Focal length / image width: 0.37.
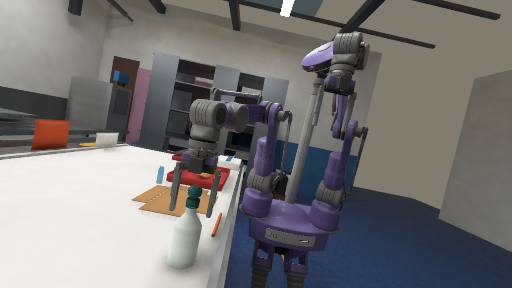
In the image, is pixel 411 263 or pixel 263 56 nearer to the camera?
pixel 411 263

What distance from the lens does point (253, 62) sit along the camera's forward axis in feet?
16.257

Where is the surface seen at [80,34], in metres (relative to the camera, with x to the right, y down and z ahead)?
(-3.602, -2.247, 4.196)

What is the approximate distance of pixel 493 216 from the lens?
435.6 cm

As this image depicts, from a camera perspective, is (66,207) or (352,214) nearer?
(66,207)

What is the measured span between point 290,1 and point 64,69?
4.455 meters

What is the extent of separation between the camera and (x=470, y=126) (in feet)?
17.008

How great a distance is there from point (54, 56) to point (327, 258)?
219.89 inches

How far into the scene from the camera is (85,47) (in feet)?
14.345

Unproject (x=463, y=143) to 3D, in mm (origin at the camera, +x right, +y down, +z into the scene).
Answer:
(5347, -13, 5268)

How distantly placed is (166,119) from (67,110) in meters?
1.313

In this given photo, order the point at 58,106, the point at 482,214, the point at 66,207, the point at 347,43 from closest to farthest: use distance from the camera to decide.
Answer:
the point at 347,43, the point at 66,207, the point at 58,106, the point at 482,214

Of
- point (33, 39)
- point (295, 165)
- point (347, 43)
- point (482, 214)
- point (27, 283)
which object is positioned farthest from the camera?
point (482, 214)

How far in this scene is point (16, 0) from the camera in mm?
3055

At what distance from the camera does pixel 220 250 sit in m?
0.534

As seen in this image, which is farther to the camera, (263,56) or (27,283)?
(263,56)

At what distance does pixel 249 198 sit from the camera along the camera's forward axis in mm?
972

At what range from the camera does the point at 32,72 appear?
3.464 m

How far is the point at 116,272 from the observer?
43.0 cm

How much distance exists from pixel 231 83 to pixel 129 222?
3.324 m

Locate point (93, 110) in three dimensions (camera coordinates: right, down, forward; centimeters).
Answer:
(-217.0, -44.7, 273.0)

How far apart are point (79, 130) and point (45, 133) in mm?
1377

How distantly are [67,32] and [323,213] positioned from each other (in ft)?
18.044
